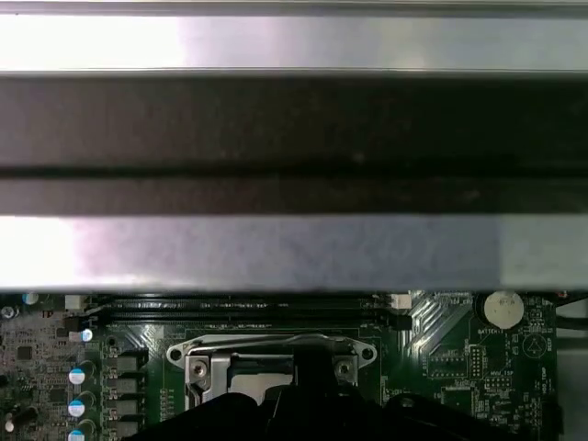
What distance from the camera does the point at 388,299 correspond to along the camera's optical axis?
0.567ft

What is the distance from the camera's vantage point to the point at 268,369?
0.173m

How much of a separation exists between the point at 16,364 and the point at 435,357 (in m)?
0.207

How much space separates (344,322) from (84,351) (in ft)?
0.423

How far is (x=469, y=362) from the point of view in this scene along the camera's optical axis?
0.592 ft

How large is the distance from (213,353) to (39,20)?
0.681 feet

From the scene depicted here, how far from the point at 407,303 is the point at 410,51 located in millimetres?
143

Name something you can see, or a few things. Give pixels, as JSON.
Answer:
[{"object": "case wall", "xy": [294, 138]}]

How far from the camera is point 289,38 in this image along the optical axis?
0.207m

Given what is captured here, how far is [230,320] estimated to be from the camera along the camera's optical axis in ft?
0.584

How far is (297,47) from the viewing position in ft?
0.679

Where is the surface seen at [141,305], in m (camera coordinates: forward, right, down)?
(0.175, -0.073, 0.039)

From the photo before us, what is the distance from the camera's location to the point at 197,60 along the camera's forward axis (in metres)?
0.205

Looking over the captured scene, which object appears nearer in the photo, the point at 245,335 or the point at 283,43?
the point at 245,335

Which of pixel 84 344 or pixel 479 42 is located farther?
pixel 479 42

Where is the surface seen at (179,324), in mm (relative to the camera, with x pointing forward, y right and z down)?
(178, -55, 49)

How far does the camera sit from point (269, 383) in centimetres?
17.0
